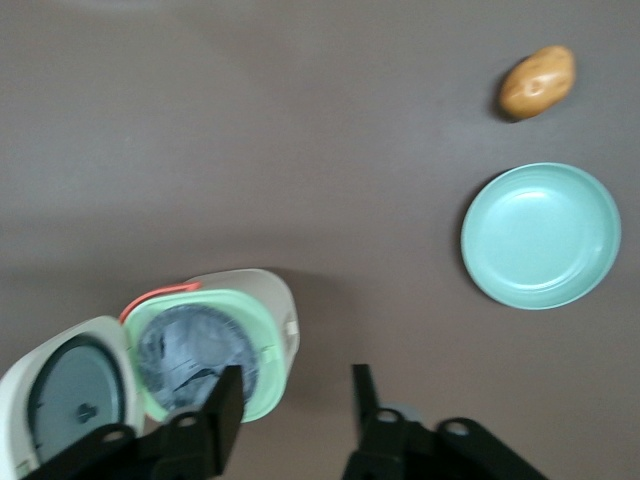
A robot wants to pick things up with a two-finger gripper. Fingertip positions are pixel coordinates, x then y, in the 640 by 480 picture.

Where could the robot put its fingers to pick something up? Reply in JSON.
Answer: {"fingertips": [[516, 56], [551, 115]]}

